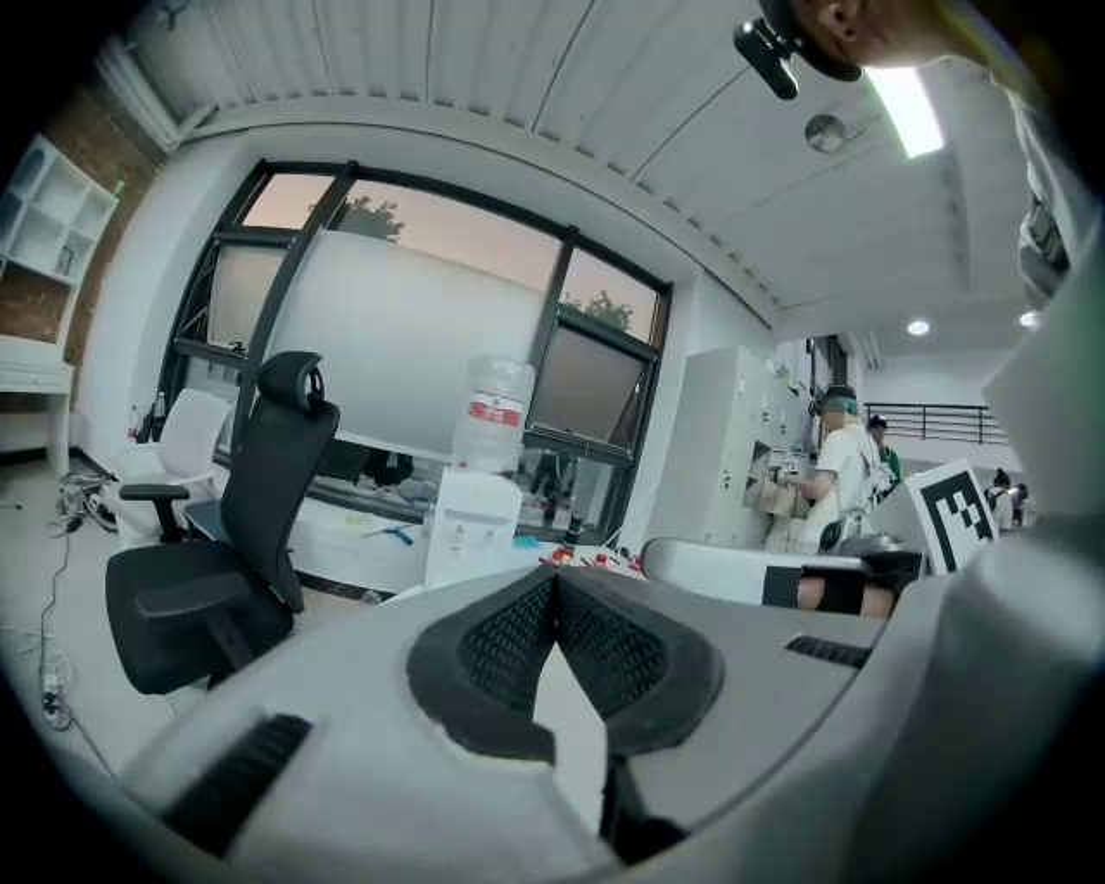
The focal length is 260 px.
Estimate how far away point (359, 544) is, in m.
1.05
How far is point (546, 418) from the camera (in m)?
1.73
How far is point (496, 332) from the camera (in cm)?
155.9
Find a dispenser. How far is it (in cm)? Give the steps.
Pixel: (470, 527)
Edge pixels: (430, 525), (512, 541)
Span in the image = sqrt((512 - 430)^2 + (541 - 525)^2) = 84 px
Physical span ≈ 30.7 cm
Distance from the camera = focal length * physical span / span in the image = 260 * 30.7 / 84 = 95.0 cm
